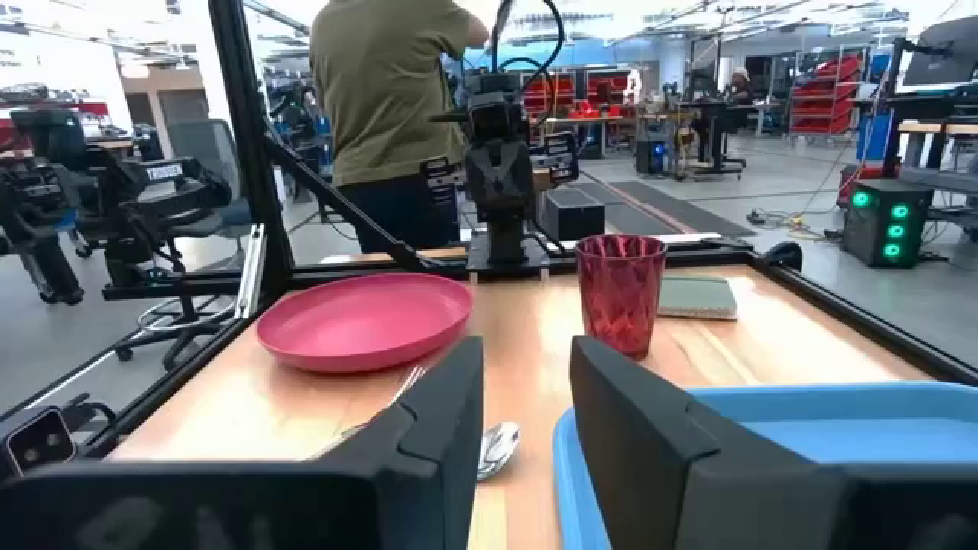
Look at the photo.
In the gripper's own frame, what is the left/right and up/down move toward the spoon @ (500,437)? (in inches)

left 0.1 in, then down 7.3 in

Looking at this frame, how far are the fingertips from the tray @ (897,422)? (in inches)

about 15.6 in

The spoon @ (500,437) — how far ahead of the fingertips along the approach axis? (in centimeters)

about 20.3 cm

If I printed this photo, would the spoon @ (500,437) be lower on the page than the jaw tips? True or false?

true

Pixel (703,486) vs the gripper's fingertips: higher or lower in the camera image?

lower

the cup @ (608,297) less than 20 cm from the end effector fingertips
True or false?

false

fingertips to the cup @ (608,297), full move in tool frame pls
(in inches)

right 4.3 in, then down 5.4 in, then forward 13.8 in

